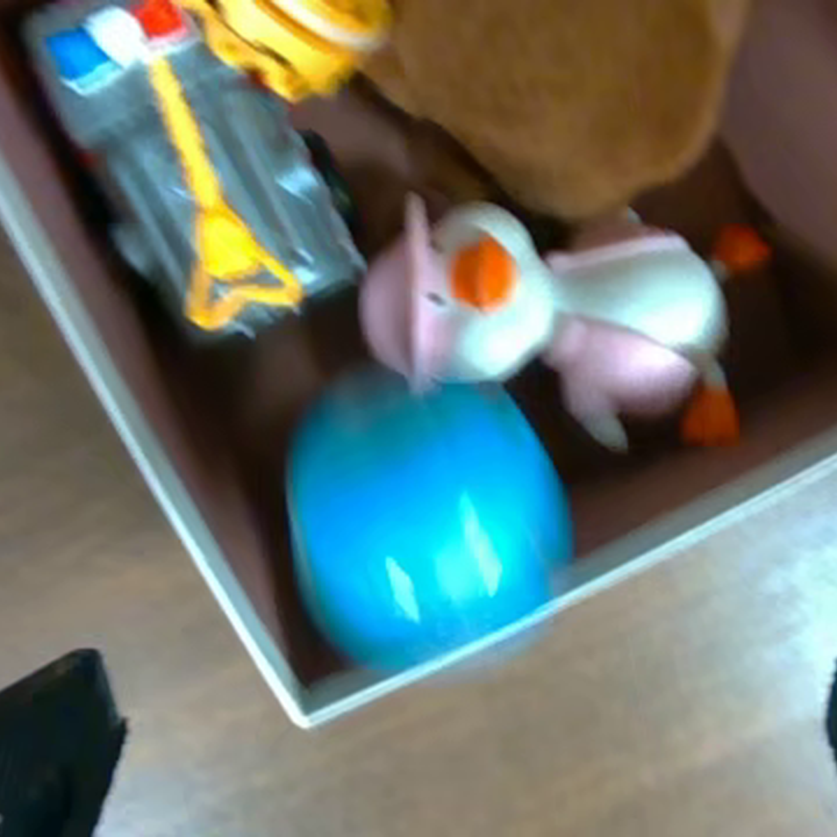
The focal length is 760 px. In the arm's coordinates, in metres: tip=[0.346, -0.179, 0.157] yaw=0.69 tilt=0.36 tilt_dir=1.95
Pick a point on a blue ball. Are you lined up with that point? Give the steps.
Blue ball: at (424, 484)
Spot straight below the gripper: (437, 532)
Offset right in the picture ≈ -0.002 m
Offset up in the picture ≈ 0.010 m
Picture right, in the arm's axes = (cos(yaw), sin(yaw)) = (cos(0.69), sin(0.69)) = (0.771, 0.637)
Picture up, in the arm's axes = (-sin(yaw), cos(yaw)) = (-0.637, 0.771)
Move = offset right · picture right + offset up · picture up = -0.002 · (0.771, 0.637) + 0.010 · (-0.637, 0.771) = (-0.008, 0.006) m
New position = tip + move = (0.346, -0.179) + (-0.008, 0.006) = (0.338, -0.173) m
Length of the move = √((-0.008)² + 0.006²) = 0.010 m
Lined up (within 0.02 m)? 0.010 < 0.02, so yes
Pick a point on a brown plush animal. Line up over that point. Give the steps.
Brown plush animal: at (568, 84)
Spot straight below the gripper: (437, 532)
Offset right in the picture ≈ 0.031 m
Offset up in the picture ≈ 0.104 m
Picture right, in the arm's axes = (cos(yaw), sin(yaw)) = (cos(0.69), sin(0.69)) = (0.771, 0.637)
Picture up, in the arm's axes = (-sin(yaw), cos(yaw)) = (-0.637, 0.771)
Move = offset right · picture right + offset up · picture up = 0.031 · (0.771, 0.637) + 0.104 · (-0.637, 0.771) = (-0.042, 0.100) m
New position = tip + move = (0.346, -0.179) + (-0.042, 0.100) = (0.304, -0.079) m
Length of the move = √((-0.042)² + 0.100²) = 0.108 m
Lined up before the move (within 0.02 m)? 0.108 ≥ 0.02, so no
